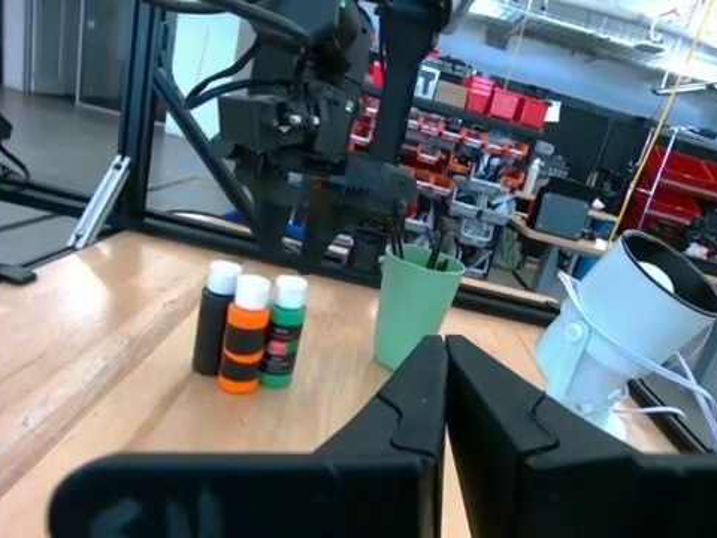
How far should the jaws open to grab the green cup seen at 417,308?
6.7 cm
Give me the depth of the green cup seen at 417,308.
48.7 cm
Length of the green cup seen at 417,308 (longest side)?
13.5 cm
